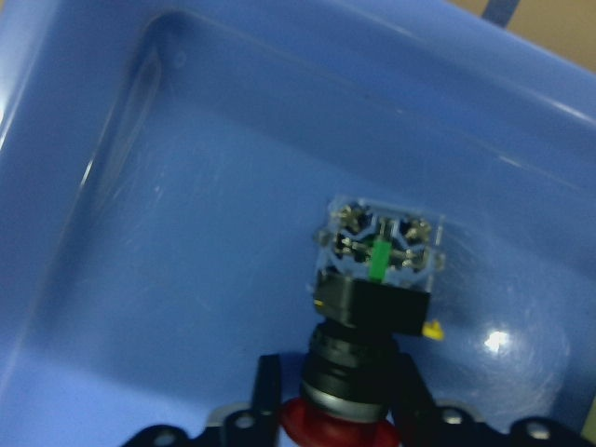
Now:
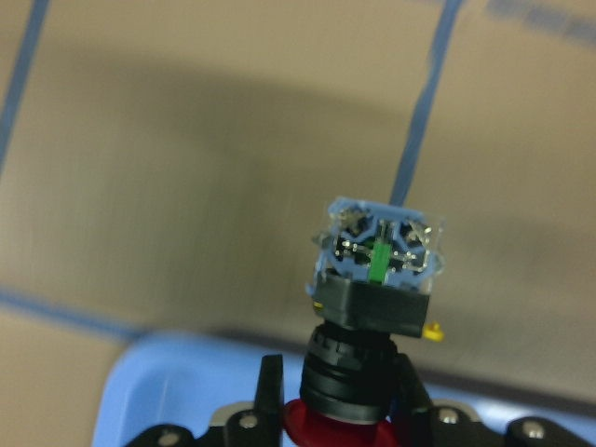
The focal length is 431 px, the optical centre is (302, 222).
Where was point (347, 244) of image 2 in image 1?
moved
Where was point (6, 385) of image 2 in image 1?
out of view
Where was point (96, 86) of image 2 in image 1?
out of view
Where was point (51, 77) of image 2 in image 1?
out of view
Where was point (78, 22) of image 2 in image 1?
out of view
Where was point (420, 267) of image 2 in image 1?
moved
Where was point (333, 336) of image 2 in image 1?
moved
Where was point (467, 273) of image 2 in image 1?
out of view
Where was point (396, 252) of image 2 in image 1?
moved
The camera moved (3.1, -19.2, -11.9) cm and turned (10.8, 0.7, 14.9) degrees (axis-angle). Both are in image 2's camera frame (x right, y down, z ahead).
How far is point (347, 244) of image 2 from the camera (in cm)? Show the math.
In image 1: it moved, so can't triangulate
Depth by eye ~ 13.0 cm
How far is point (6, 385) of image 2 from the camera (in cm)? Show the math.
In image 1: out of view, so can't triangulate
Depth by eye ~ 27.9 cm
